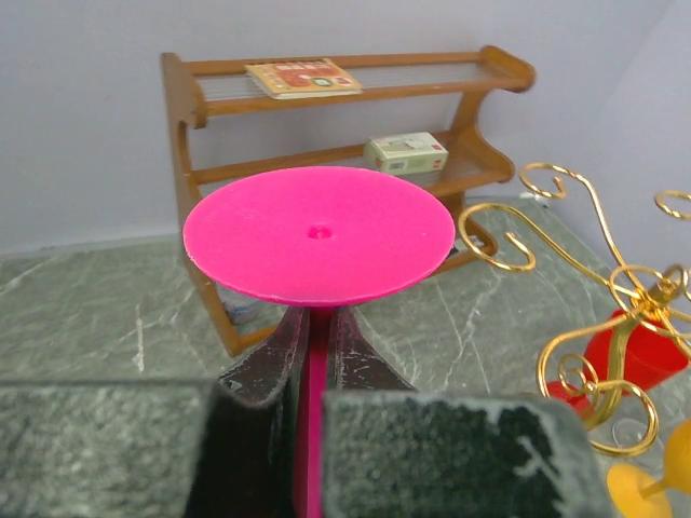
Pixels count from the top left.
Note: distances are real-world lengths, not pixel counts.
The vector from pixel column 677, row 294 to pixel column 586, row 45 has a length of 25.6 inches.
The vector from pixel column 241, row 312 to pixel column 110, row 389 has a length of 21.0 inches.
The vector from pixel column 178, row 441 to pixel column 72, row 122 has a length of 23.7 inches.
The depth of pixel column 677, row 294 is 9.6 inches.
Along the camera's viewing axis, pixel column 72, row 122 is 20.0 inches out.
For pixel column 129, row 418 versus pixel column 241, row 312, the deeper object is pixel column 241, row 312.
